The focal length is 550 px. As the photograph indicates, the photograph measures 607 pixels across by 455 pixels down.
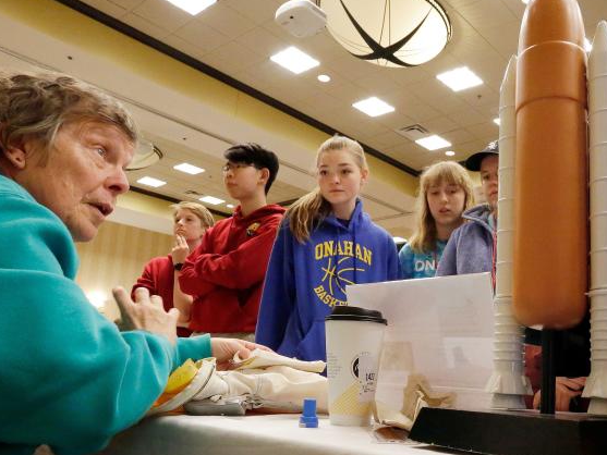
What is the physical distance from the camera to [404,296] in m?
0.88

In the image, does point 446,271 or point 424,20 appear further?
point 424,20

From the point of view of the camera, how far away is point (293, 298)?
7.07ft

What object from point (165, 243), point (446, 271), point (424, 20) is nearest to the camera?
point (446, 271)

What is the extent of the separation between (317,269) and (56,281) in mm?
1526

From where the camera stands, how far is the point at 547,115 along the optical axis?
1.93ft

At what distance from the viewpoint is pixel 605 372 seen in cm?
54

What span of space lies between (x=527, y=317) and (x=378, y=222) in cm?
1020

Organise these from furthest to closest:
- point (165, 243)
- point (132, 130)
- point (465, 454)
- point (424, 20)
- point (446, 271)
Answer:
point (165, 243) → point (424, 20) → point (446, 271) → point (132, 130) → point (465, 454)

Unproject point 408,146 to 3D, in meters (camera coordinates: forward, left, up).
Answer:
(8.47, -1.67, 1.29)

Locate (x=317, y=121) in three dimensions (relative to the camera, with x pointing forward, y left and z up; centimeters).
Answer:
(791, -23, 154)

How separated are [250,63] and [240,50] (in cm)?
28

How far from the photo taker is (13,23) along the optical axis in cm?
540

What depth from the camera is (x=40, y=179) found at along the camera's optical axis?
954 mm

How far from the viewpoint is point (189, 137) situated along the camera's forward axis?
737cm

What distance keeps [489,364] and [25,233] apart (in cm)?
63

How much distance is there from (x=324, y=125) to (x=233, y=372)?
723cm

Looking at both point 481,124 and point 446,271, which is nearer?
point 446,271

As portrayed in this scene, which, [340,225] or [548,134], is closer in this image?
[548,134]

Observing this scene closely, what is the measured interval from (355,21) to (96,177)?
13.4ft

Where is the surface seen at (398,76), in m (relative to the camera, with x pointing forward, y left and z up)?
(6.43, -1.15, 1.82)

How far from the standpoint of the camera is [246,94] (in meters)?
7.30

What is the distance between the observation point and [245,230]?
283 centimetres
